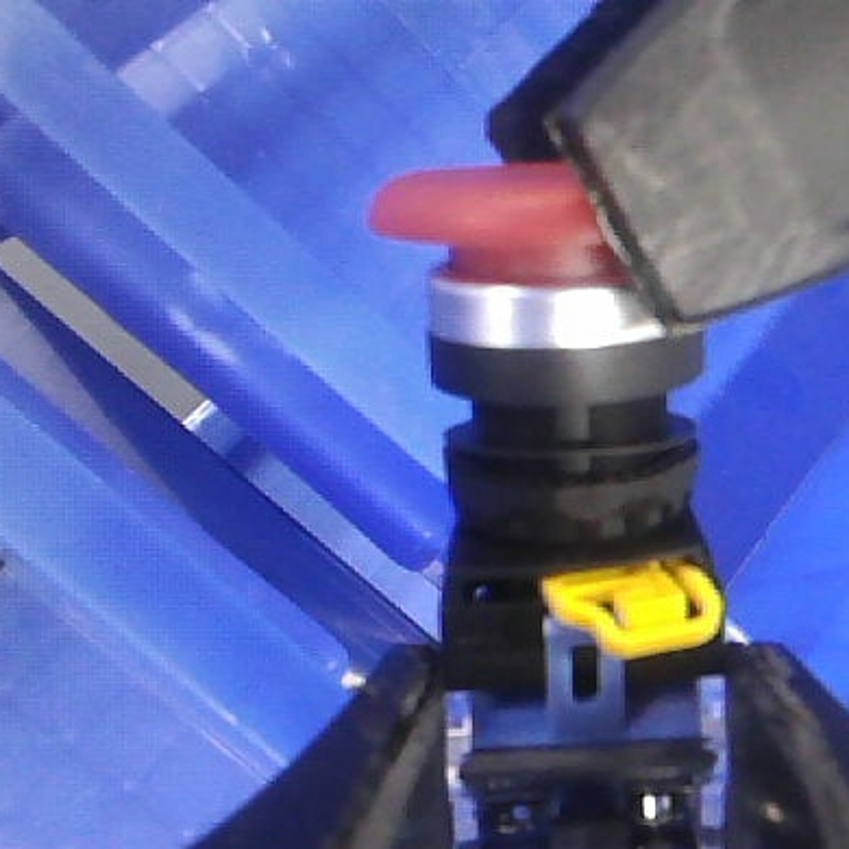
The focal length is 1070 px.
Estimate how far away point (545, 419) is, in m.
0.113
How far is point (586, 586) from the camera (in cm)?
11.3
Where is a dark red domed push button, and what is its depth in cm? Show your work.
Location: (519, 223)
Endpoints: (498, 166), (498, 281)
Apparent span = 281 - 166 = 115 px
Actual span ≈ 1.1 cm
Depth = focal length · actual span / apparent span = 1070 · 1.1 / 115 = 10.2 cm
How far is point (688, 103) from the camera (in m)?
0.099
